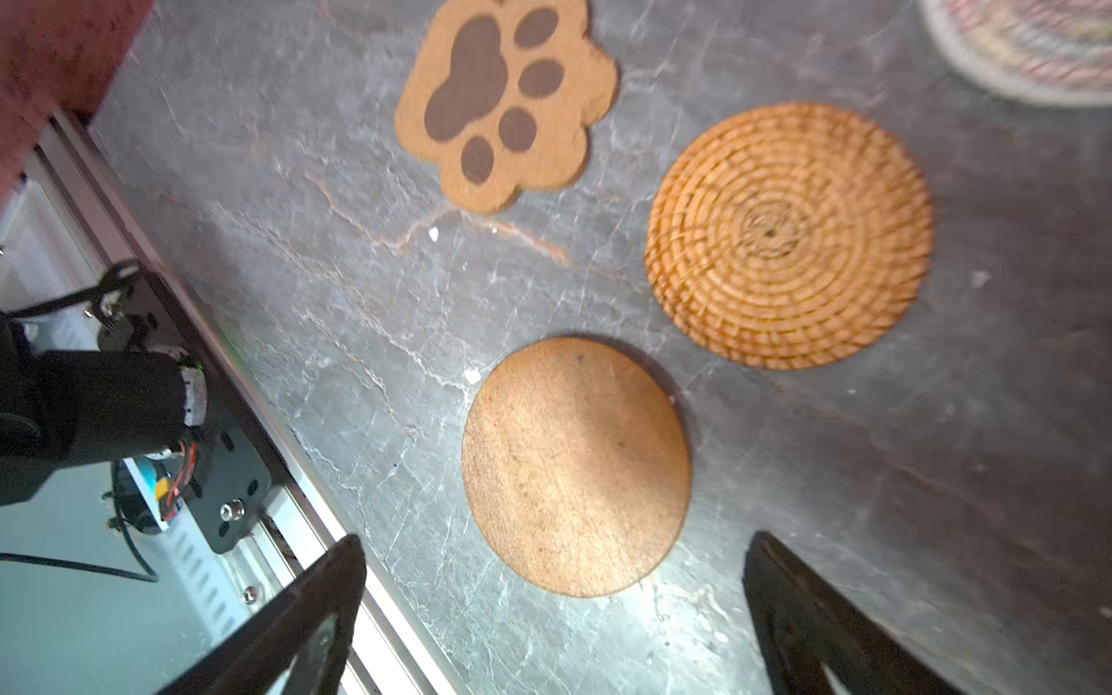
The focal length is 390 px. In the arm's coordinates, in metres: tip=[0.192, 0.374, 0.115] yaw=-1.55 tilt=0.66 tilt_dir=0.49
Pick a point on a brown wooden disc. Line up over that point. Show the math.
Brown wooden disc: at (577, 464)
Where the gripper would land: (609, 479)
Gap right in the picture ≈ -0.015 m
Gap up in the picture ≈ 0.005 m
Picture right, in the arm's axes = (cos(yaw), sin(yaw)) = (cos(-1.55), sin(-1.55)) = (0.021, -1.000)
Picture up, in the arm's axes = (-sin(yaw), cos(yaw)) = (1.000, 0.021)
Move = gap right × picture right + gap up × picture up = -0.015 × (0.021, -1.000) + 0.005 × (1.000, 0.021) = (0.005, 0.015) m
New position = tip + move = (0.192, 0.374) + (0.005, 0.015) = (0.197, 0.389) m
Distance to move = √(0.005² + 0.015²) = 0.016 m
Lined up to begin with (within 0.02 m)? 0.016 < 0.02, so yes
